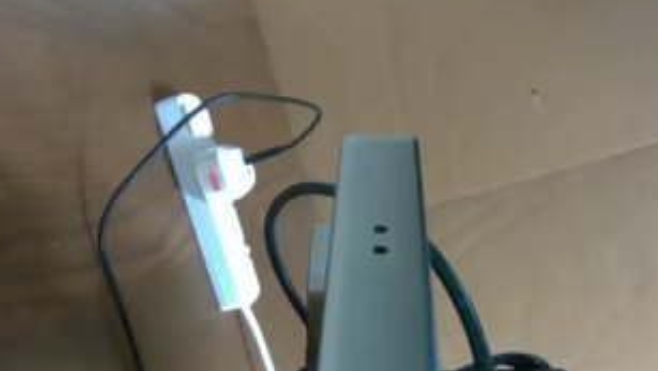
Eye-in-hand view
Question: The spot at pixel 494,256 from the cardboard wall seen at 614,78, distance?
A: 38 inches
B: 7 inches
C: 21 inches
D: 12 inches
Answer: D

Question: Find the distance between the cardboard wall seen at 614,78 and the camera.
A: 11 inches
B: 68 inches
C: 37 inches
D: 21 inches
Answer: C

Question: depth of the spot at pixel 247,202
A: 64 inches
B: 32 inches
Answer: B

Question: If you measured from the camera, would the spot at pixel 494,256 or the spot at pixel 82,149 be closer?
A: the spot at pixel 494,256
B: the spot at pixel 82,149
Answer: B

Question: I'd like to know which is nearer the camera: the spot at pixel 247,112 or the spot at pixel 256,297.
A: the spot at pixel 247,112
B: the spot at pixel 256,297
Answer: B

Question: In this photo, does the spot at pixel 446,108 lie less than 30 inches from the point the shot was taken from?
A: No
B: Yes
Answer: A

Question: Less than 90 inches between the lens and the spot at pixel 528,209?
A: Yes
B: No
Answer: A

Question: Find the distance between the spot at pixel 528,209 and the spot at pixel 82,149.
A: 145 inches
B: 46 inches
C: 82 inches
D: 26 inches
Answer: D

